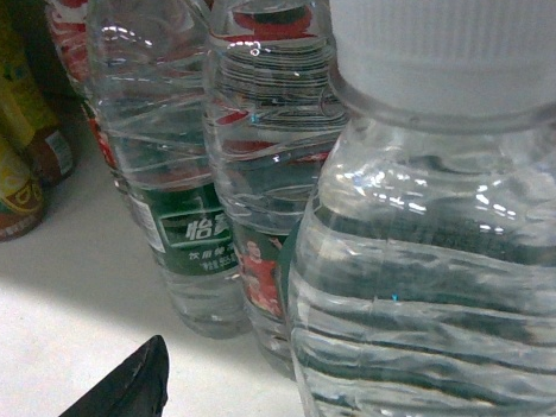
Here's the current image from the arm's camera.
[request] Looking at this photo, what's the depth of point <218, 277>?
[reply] Somewhere near 24.9cm.
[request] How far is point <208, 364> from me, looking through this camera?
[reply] Close to 27.4cm.
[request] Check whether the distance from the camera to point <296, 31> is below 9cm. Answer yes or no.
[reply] No.
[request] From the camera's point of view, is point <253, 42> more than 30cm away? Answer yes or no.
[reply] No.
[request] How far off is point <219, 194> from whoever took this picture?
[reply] Around 19.5cm.
